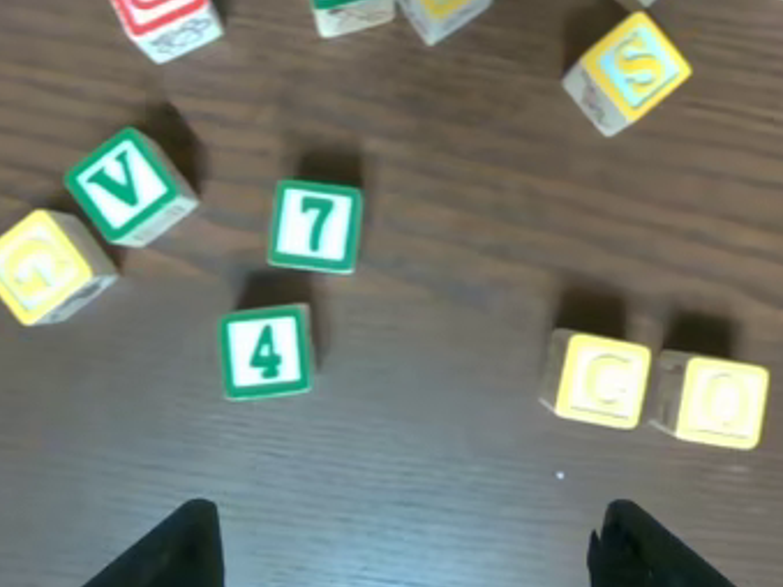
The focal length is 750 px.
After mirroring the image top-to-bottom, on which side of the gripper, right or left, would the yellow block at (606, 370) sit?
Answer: right
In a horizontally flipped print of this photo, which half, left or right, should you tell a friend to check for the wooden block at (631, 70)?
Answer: left
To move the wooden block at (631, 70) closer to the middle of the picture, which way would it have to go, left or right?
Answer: left
